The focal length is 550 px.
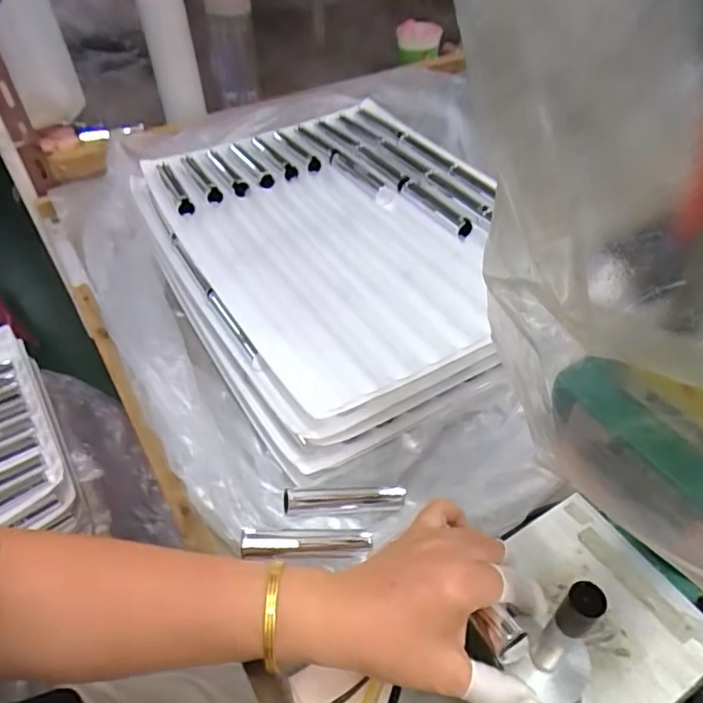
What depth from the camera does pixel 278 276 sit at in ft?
1.613

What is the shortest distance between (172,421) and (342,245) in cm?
22.2

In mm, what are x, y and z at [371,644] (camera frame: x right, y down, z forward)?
(10, 153, 289)

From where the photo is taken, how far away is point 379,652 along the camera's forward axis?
289 mm

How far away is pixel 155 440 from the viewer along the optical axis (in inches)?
17.65

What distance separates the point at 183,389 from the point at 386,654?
26.8 centimetres

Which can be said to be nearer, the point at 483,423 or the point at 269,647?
the point at 269,647

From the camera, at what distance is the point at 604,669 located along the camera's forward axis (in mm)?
318

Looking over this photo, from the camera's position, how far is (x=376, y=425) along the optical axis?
40.7 centimetres

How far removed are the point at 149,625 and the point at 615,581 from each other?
28.7 centimetres

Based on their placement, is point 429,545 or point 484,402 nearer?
point 429,545

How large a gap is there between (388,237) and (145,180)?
0.985 feet

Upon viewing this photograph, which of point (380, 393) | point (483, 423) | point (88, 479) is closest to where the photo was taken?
point (380, 393)

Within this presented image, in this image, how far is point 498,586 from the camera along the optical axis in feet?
0.995

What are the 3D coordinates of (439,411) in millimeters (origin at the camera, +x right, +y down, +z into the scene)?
(70, 47, 436)

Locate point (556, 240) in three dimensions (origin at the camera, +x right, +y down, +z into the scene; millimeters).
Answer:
(54, -29, 144)

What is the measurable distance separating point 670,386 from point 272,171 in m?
0.520

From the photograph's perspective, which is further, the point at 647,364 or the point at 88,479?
the point at 88,479

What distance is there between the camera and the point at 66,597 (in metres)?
0.306

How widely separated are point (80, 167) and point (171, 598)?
2.186 feet

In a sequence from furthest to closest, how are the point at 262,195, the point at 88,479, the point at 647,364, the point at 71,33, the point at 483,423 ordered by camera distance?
the point at 71,33 > the point at 88,479 > the point at 262,195 > the point at 483,423 > the point at 647,364

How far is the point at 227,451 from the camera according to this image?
0.439m

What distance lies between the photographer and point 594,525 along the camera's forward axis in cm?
38.2
